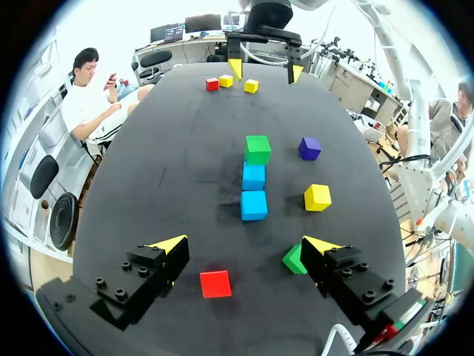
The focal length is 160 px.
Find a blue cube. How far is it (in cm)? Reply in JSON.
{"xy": [252, 202], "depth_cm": 19.4}
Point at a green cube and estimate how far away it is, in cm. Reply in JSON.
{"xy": [257, 144], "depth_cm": 20.5}
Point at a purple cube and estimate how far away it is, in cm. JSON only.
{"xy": [309, 146], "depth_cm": 25.6}
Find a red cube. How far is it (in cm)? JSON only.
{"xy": [215, 282], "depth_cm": 13.9}
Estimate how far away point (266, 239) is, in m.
0.20
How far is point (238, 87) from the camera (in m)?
0.41
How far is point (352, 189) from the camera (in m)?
0.25
